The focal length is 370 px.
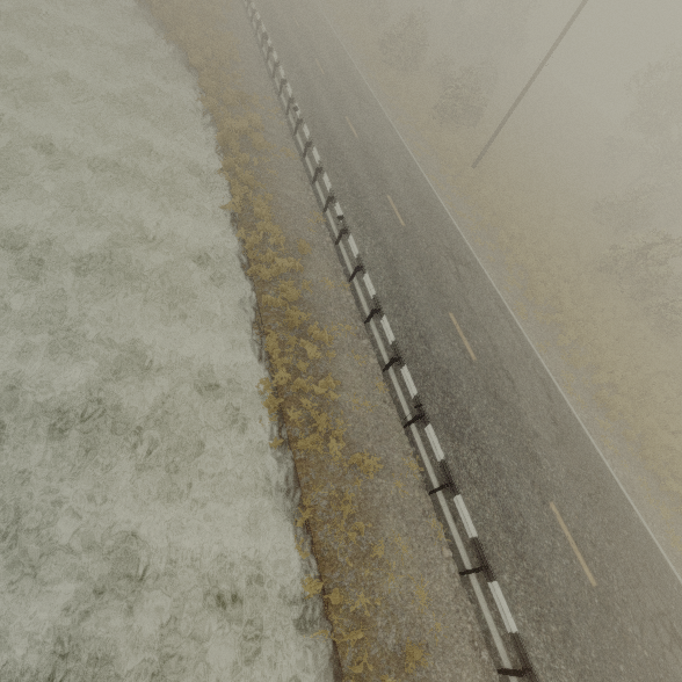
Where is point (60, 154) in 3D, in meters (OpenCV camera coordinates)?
(-10.41, -6.92, 14.19)

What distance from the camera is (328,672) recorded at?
7.66m

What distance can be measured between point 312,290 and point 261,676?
10.6 meters

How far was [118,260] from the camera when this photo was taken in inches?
483

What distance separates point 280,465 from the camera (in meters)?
9.85

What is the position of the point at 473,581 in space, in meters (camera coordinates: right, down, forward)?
(3.36, 6.07, 9.16)

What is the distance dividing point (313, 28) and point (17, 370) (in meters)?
32.8

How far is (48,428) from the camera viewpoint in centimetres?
885

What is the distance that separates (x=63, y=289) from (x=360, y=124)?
60.3ft

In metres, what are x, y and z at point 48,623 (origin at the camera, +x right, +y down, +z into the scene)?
(-5.52, 5.34, 7.00)

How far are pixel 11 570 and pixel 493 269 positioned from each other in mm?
19554

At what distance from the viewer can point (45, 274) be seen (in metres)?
11.2

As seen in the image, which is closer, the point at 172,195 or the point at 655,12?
the point at 172,195

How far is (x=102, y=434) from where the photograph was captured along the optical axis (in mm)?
9147

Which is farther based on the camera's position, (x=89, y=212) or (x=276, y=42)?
(x=276, y=42)

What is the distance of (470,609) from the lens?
8878mm

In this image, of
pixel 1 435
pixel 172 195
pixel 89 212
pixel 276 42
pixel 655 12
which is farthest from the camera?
pixel 655 12

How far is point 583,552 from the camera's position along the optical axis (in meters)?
10.5

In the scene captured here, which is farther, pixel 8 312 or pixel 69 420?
pixel 8 312

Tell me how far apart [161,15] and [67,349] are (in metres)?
23.4

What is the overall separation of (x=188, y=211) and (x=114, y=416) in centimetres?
853

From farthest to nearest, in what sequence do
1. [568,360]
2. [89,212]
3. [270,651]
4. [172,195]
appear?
[568,360] → [172,195] → [89,212] → [270,651]
